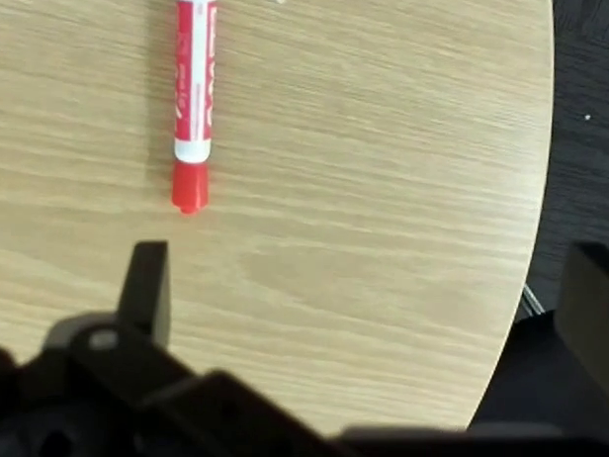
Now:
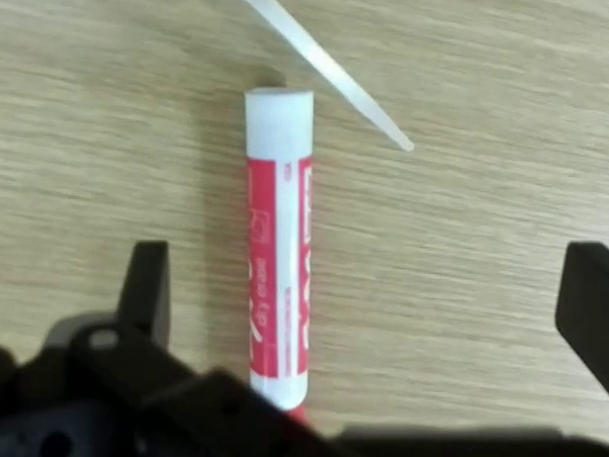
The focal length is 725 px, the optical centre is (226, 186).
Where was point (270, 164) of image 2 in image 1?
[190, 4]
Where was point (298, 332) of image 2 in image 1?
[204, 113]
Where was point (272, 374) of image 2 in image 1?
[186, 138]
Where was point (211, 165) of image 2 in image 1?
[154, 4]
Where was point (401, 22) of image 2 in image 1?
out of view
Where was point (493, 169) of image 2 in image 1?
[337, 20]
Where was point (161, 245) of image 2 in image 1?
on the gripper
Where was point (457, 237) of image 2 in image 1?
[311, 63]
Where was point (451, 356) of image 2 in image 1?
[305, 142]
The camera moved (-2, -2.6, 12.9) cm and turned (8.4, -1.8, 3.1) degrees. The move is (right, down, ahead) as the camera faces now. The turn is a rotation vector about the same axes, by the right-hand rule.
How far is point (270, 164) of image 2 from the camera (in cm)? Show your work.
Match in image 1: (190, 4)
Lens distortion: small
Without the rotation = (190, 4) rotated by (-8.4, 1.8, -3.1) degrees = (207, 115)
Parallax in x = 207 - 270 = -63 px
Pixels from centre = 207 - 226 = -19 px
Depth = (focal length * move right - pixels from centre * move ahead) / parallax = (725 * (-2) - (-19) * 12.9) / (-63) = (-1450 - (-245.1)) / (-63) = -1204.9 / (-63) = 19.1 cm
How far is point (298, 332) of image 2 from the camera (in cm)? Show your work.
Match in image 1: (204, 113)
Lens distortion: small
Without the rotation = (204, 113) rotated by (-8.4, 1.8, -3.1) degrees = (226, 220)
Parallax in y = 220 - 332 = -112 px
Pixels from centre = 220 - 186 = 34 px
Depth = (focal length * move down - pixels from centre * move ahead) / parallax = (725 * (-2.6) - 34 * 12.9) / (-112) = (-1885 - 438.6) / (-112) = -2323.6 / (-112) = 20.7 cm
